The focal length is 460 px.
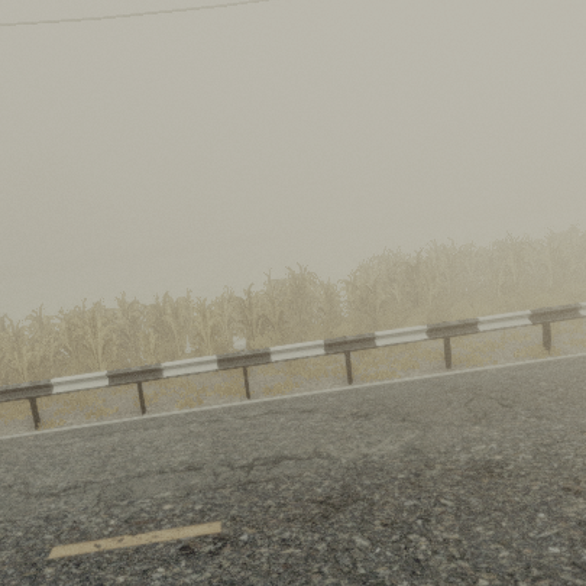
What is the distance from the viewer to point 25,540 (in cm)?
464

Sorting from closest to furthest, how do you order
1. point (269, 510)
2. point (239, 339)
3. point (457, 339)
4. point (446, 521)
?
point (446, 521) < point (269, 510) < point (457, 339) < point (239, 339)

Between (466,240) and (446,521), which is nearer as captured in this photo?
(446,521)

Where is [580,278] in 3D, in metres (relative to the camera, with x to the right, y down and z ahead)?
(9.59, -0.46, 17.05)

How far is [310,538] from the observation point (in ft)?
14.7

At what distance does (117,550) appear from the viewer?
4.43 m

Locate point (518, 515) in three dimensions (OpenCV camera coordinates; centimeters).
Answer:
(212, 214, 469)

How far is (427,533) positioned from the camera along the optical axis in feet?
14.8

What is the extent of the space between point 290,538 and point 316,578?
0.55 m

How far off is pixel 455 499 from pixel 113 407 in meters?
6.73

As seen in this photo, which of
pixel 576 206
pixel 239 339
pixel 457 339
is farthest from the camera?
pixel 576 206

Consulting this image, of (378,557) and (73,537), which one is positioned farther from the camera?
(73,537)

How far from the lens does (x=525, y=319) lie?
954cm

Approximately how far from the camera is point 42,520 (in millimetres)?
4990

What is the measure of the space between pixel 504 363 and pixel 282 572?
22.8 ft

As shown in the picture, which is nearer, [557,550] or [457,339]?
[557,550]

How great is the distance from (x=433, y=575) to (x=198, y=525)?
2.28m

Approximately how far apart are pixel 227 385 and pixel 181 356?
84.3 inches

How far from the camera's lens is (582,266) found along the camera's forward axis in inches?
670

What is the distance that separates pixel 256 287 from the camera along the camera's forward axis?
2735cm

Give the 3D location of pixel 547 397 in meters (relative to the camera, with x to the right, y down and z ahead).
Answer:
(3.72, 1.56, 7.39)
